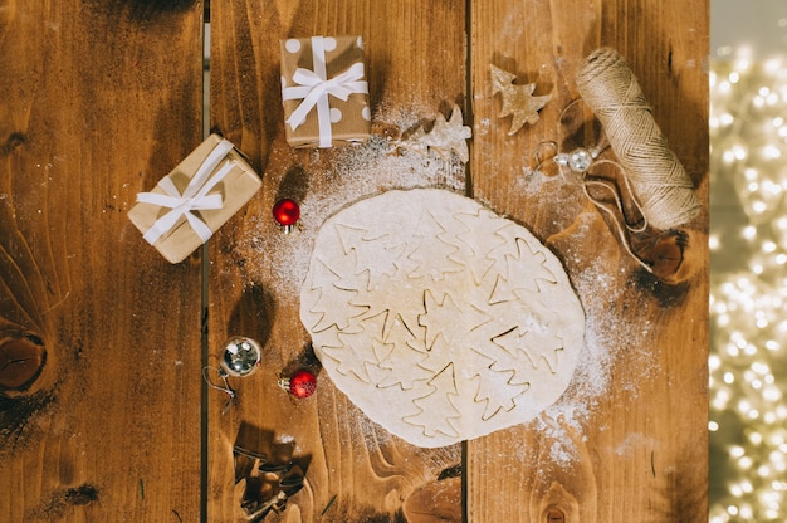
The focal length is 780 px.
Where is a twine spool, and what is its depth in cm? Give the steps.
Pixel: (638, 140)
Edges: (592, 53), (682, 224)
Span in pixels = sqrt((682 - 592)^2 + (224 - 53)^2) = 193 px
Actual span: about 18.5 cm
Depth = focal length * actual span / span in pixels = 780 * 18.5 / 193 = 74.8 cm
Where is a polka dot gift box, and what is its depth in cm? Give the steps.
Pixel: (324, 91)
Edges: (319, 37), (330, 146)
Span in pixels = sqrt((330 - 319)^2 + (146 - 37)^2) = 110 px
Actual span: about 10.6 cm
Depth = focal length * actual span / span in pixels = 780 * 10.6 / 110 = 75.2 cm
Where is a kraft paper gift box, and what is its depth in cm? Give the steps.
Pixel: (195, 199)
Edges: (147, 240), (242, 156)
Span in pixels = sqrt((242 - 147)^2 + (240 - 156)^2) = 127 px
Actual span: about 12.2 cm
Depth = focal length * actual span / span in pixels = 780 * 12.2 / 127 = 74.9 cm
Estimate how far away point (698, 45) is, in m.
0.806
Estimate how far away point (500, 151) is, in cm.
80.3
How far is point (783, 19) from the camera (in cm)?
96.2
